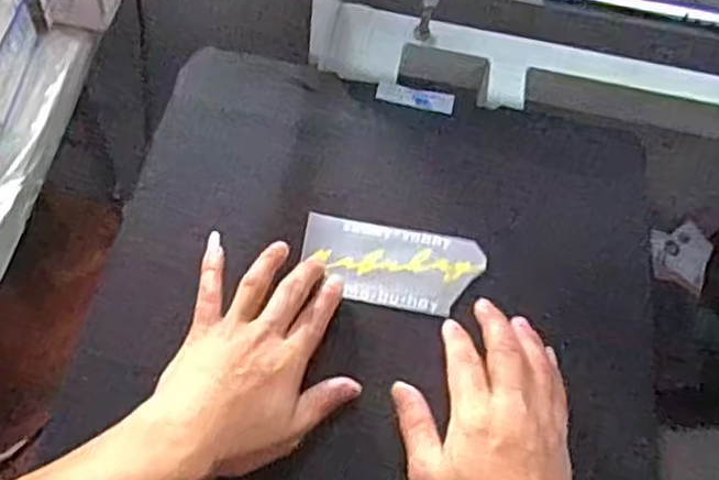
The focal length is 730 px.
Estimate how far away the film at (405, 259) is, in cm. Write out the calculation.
Opposite edges: (303, 238), (486, 270)
Actual size ≈ 14.5 cm
Apparent size = √((486 - 303)² + (270 - 238)²) = 186 px
Depth = focal length · actual size / apparent size = 730 · 14.5 / 186 = 56.9 cm
